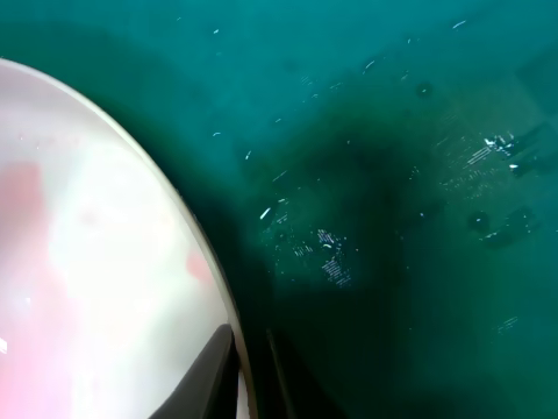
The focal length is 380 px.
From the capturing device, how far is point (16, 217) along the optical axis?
11.0 centimetres

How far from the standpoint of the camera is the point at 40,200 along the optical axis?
10.7 cm

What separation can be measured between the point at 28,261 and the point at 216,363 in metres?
0.077

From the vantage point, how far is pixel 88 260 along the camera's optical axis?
0.105 metres

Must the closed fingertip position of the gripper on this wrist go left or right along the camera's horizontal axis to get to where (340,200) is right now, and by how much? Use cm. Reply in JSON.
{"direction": "right", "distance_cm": 2.2}

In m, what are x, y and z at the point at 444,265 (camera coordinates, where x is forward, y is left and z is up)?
(0.089, -0.037, -0.013)

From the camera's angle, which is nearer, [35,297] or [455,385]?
[455,385]

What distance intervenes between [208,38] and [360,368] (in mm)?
92

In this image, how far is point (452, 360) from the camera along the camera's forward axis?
8.9 centimetres

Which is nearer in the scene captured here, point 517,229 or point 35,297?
point 517,229

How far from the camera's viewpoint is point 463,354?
0.089 m

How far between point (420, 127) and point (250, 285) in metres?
0.056

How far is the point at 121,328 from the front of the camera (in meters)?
0.104

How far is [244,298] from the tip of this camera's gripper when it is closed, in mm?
12

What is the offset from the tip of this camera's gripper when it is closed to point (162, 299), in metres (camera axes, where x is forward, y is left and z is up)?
(0.006, 0.024, 0.010)

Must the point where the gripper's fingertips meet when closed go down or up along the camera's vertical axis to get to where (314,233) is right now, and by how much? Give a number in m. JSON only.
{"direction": "up", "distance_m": 0.029}

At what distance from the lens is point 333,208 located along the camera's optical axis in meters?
0.093

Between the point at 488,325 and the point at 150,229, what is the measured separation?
85 mm

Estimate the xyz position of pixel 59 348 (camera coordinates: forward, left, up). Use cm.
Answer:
(10.8, 6.6, -4.2)

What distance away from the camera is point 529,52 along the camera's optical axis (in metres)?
0.083

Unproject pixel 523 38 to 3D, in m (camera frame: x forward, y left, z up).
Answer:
(0.083, -0.052, 0.036)

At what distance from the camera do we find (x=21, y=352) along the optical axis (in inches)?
4.38

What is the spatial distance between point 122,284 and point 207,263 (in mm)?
27

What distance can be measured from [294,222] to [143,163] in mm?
44
